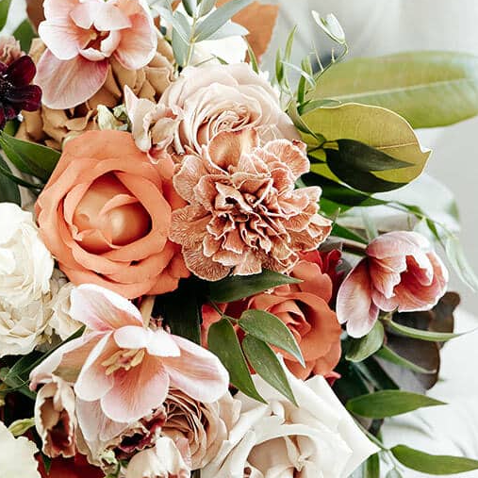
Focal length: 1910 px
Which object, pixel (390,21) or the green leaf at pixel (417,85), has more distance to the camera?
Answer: pixel (390,21)
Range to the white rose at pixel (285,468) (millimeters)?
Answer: 842
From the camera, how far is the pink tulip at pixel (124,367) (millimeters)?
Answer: 797
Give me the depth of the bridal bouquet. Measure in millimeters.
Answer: 822
